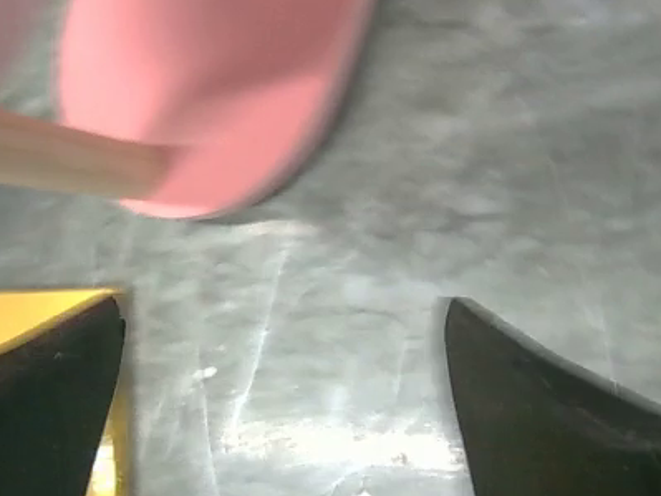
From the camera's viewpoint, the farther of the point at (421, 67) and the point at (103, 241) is the point at (103, 241).
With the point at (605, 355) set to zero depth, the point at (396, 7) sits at 4.4 centimetres.
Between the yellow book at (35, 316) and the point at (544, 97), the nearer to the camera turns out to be the point at (544, 97).
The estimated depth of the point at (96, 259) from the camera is 39.3 centimetres.
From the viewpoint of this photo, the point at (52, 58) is 41.7 centimetres away.
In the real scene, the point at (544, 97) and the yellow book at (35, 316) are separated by 31.5 centimetres, point to point.
